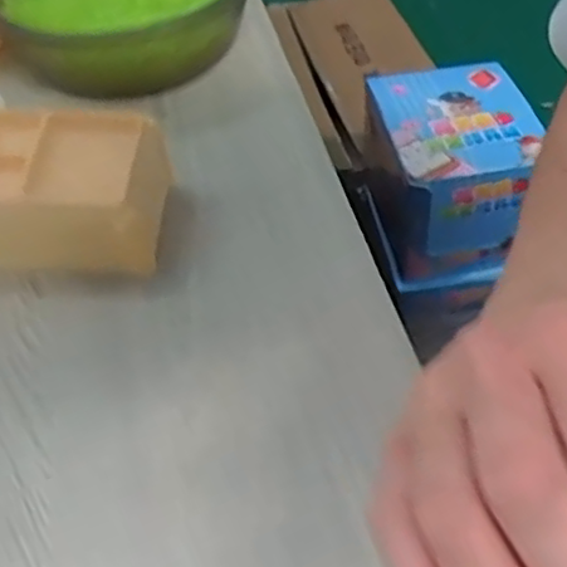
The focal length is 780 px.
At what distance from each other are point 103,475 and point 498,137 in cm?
47.9

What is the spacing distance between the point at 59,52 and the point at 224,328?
22.3 centimetres

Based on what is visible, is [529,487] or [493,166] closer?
[529,487]

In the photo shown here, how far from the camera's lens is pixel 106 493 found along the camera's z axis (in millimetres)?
398

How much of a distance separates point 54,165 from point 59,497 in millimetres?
196

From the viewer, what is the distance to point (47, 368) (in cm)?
44.5

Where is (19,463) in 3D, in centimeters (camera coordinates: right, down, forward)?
(-13.0, 8.8, 41.4)

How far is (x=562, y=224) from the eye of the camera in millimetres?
307

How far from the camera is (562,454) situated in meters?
0.17

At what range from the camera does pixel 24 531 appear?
1.287 feet

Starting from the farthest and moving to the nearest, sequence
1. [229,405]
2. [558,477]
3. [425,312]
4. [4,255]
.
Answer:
[425,312] → [4,255] → [229,405] → [558,477]

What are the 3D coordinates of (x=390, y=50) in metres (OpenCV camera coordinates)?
(0.178, -0.390, 1.277)

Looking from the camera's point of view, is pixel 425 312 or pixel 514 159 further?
pixel 425 312

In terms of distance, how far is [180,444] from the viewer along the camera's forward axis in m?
0.41

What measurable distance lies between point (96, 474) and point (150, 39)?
11.45 inches

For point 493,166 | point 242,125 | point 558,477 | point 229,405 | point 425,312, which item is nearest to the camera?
point 558,477

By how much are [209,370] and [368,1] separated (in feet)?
3.35

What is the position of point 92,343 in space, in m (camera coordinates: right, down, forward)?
(-0.106, 0.033, 0.456)

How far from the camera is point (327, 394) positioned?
1.379 feet

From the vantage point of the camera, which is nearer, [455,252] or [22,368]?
[22,368]

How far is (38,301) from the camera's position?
47.6cm

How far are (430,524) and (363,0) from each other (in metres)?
1.24

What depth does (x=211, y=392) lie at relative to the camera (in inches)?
16.88
